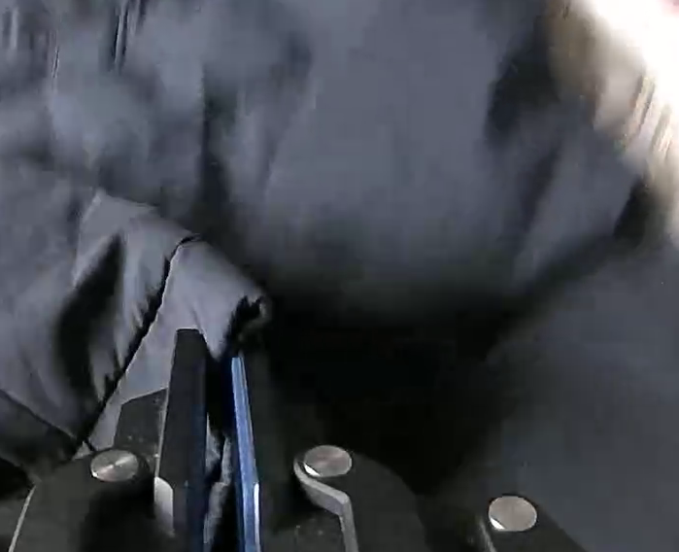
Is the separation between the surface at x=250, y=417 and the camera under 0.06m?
No.
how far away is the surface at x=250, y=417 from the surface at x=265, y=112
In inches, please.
5.9in.
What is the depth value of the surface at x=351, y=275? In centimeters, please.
17.9cm.
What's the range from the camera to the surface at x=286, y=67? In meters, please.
0.226m.
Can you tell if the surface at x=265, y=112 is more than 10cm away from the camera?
Yes.
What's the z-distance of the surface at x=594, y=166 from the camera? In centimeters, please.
18.0cm.
